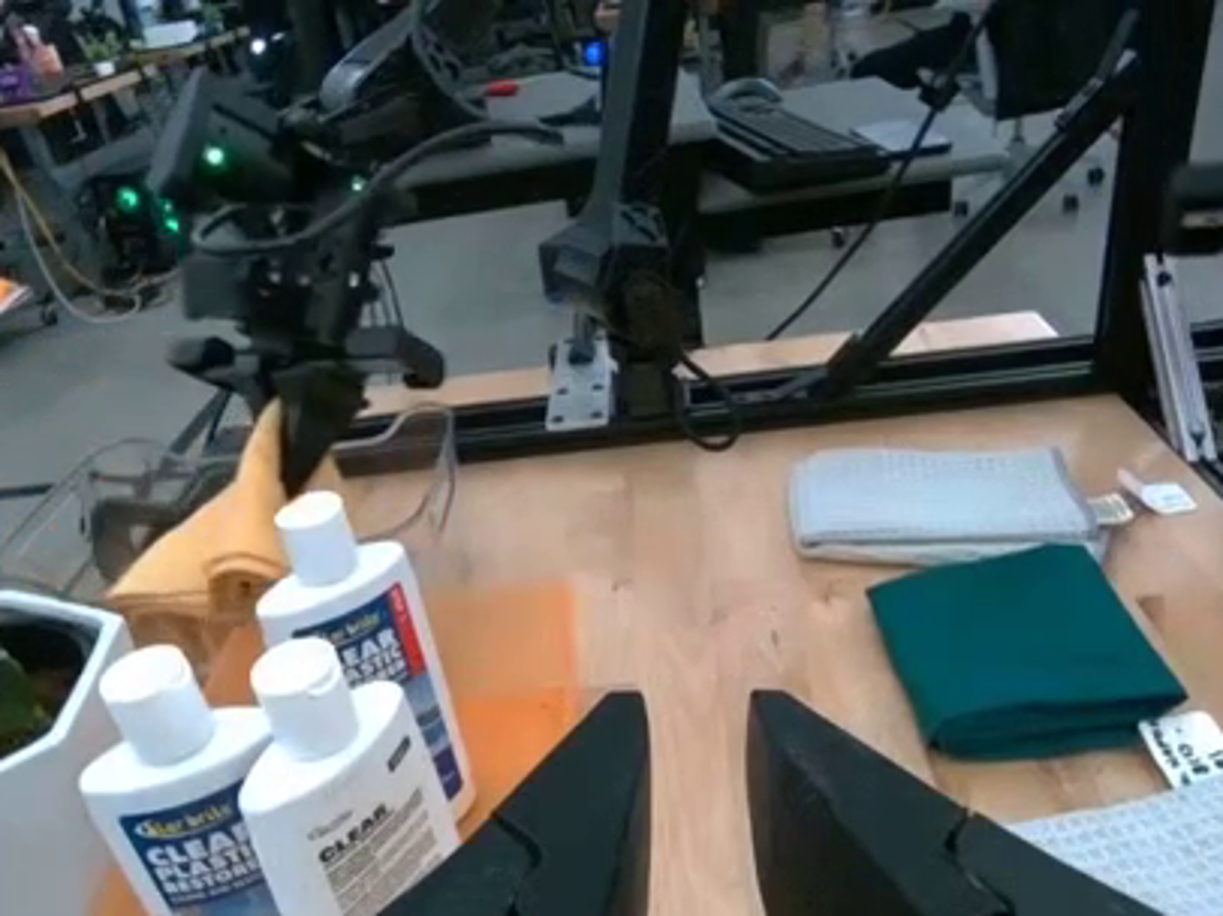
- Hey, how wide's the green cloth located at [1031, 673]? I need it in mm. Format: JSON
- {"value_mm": 115}
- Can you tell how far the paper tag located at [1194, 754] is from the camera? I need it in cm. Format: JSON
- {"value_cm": 43.4}
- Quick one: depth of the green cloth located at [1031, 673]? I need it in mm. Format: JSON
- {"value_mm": 461}
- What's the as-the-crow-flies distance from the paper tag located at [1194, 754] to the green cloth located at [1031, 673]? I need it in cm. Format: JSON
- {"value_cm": 7.5}
